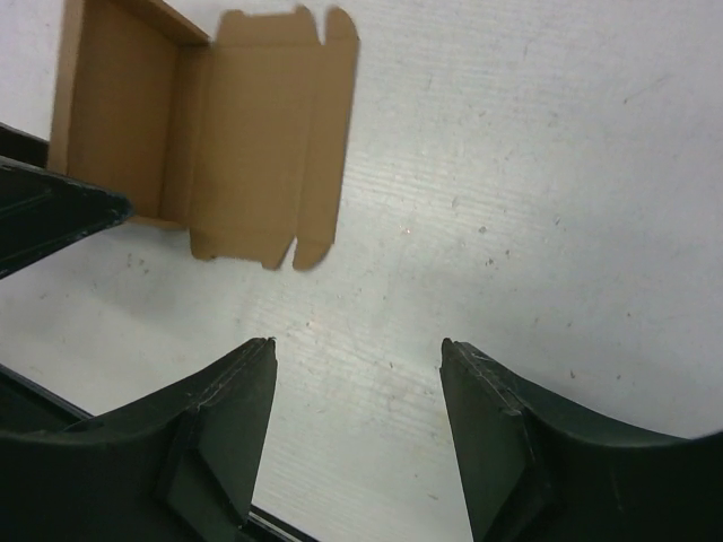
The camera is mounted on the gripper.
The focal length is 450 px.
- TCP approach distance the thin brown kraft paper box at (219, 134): 0.18 m.
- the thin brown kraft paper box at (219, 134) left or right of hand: Left.
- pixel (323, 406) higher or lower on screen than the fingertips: Lower.
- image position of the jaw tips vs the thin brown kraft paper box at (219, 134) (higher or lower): Lower.
